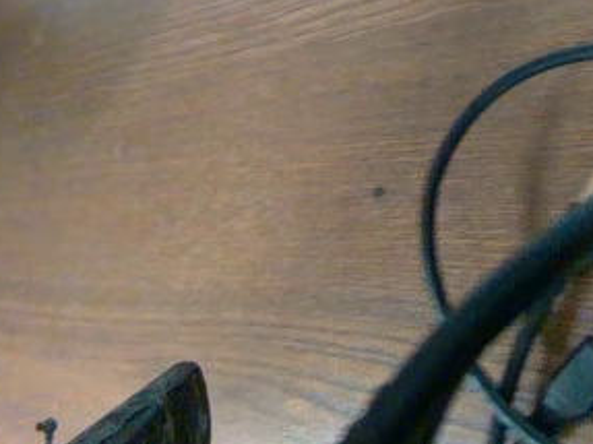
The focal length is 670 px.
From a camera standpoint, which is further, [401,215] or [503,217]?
[401,215]

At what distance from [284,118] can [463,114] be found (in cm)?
10.9

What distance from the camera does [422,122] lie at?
26.3cm

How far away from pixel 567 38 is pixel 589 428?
12.9 cm

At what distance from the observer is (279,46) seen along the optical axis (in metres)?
0.344

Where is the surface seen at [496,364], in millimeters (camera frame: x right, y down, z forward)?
(66, 47, 218)

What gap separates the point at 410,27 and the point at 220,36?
14.5 cm

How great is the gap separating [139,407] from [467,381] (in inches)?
6.38

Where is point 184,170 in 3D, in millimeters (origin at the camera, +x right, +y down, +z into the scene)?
(-60, -29, 383)

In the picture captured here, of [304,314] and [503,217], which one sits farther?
[304,314]

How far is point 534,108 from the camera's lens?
226mm

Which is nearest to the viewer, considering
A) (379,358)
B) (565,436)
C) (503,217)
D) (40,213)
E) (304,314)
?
(565,436)

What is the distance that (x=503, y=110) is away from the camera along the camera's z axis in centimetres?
23.6

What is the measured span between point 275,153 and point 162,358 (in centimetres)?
12.0

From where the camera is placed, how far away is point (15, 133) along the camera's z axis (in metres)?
0.580

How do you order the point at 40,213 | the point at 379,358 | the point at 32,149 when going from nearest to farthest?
1. the point at 379,358
2. the point at 40,213
3. the point at 32,149

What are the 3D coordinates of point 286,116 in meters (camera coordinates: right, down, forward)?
(-0.004, -0.051, 0.328)

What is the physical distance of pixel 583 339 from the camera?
190 millimetres

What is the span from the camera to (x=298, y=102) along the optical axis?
12.74 inches

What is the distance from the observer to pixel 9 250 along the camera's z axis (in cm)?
53.4

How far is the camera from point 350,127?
29.3 centimetres

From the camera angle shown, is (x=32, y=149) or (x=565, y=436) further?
(x=32, y=149)

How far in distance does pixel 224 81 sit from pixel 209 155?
1.67 inches
